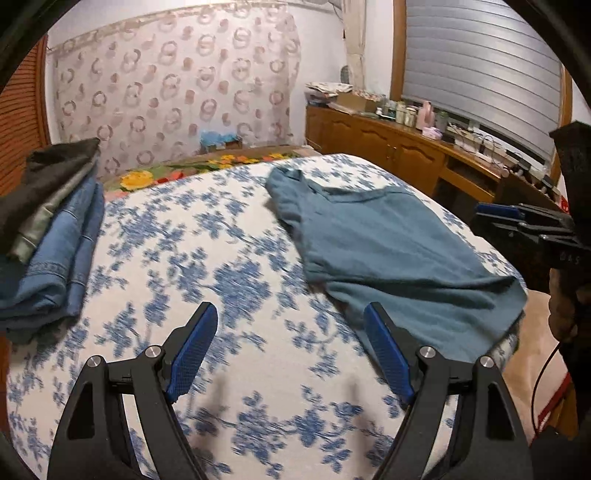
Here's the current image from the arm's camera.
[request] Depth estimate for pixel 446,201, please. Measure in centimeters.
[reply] 125.8
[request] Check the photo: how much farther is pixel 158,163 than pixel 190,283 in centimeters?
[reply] 145.6
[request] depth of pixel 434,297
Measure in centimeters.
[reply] 17.2
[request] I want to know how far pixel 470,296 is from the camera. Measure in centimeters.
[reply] 16.1
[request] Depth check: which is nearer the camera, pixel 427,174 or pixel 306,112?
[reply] pixel 427,174
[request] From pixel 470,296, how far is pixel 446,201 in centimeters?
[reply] 145.3
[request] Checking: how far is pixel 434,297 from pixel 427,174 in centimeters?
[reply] 131.2
